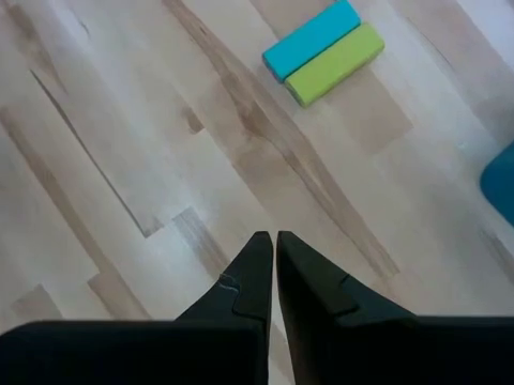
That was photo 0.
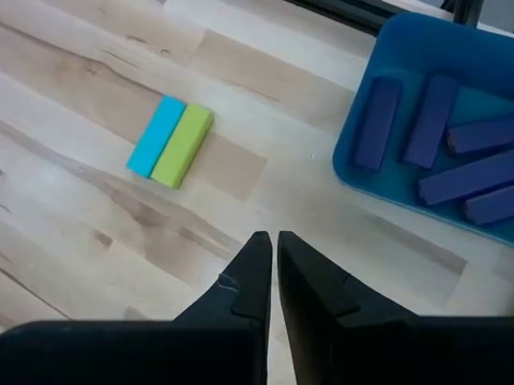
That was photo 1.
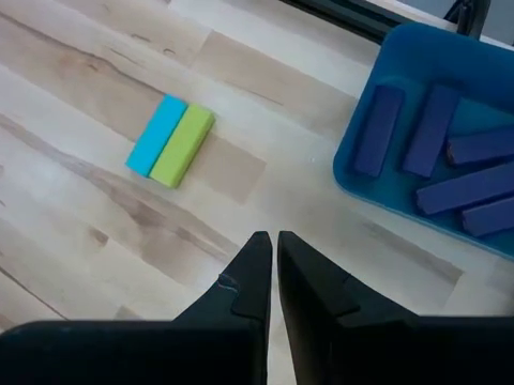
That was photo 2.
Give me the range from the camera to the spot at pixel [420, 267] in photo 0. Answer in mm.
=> 267
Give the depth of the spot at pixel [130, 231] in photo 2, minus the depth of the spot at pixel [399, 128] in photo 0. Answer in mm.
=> 48
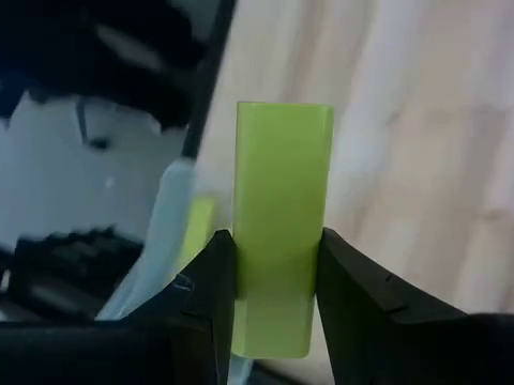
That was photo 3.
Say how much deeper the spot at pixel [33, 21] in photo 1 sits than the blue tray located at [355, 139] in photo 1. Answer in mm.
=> 71
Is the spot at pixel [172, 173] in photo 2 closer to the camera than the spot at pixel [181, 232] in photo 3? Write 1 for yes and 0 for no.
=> 1
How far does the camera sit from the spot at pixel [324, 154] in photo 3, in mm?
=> 84
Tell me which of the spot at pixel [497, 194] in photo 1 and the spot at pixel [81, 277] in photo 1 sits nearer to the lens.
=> spot at pixel [497, 194] in photo 1
